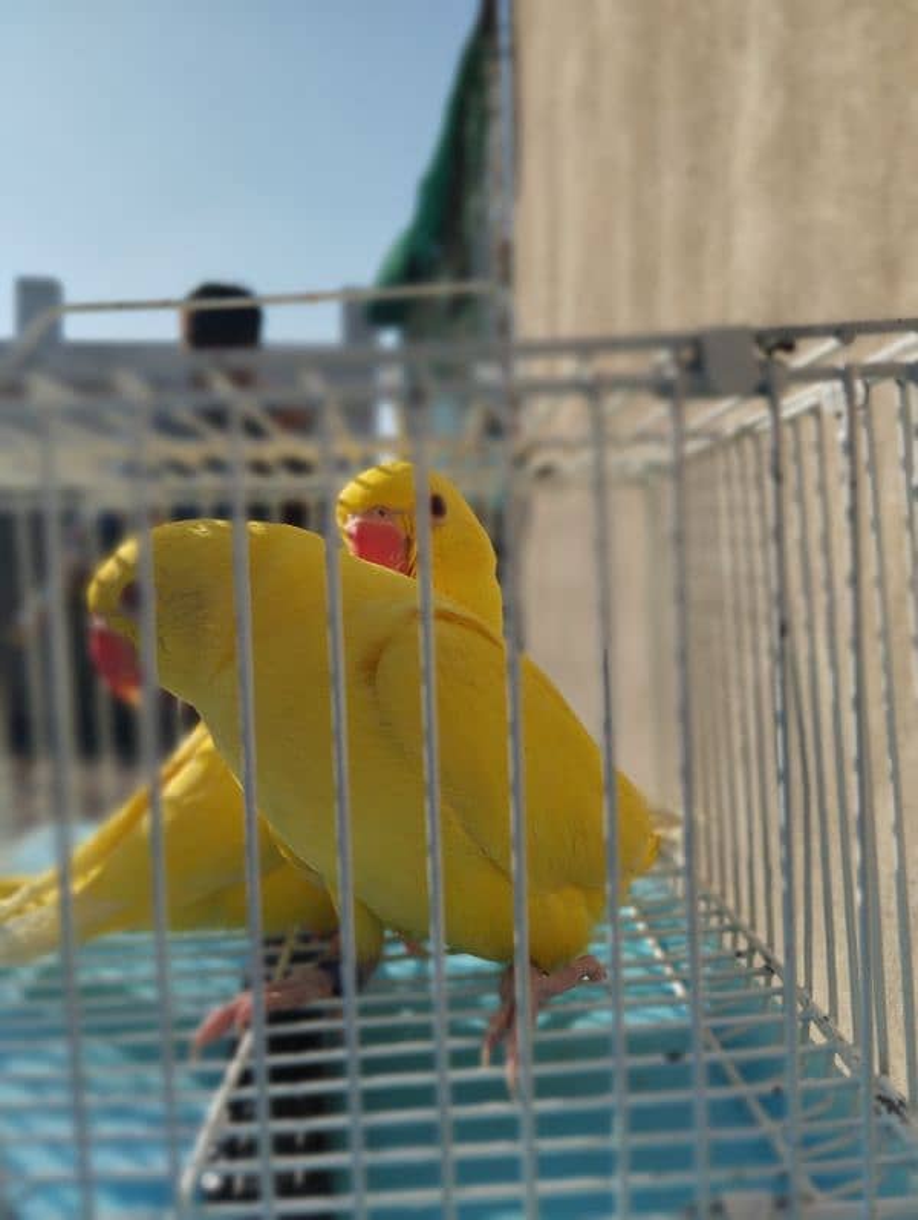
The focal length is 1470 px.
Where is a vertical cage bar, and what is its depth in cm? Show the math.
Pixel: (787, 781)
Edge pixels: (774, 371), (793, 1210)
Apparent size = √((793 - 774)² + (1210 - 371)²) = 839 px
Physical size ≈ 23.0 cm
Distance from the camera = focal length × physical size / apparent size = 1470 × 23.0 / 839 = 40.3 cm
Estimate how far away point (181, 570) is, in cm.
46.9
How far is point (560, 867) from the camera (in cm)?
47.3
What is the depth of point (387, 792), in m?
0.47
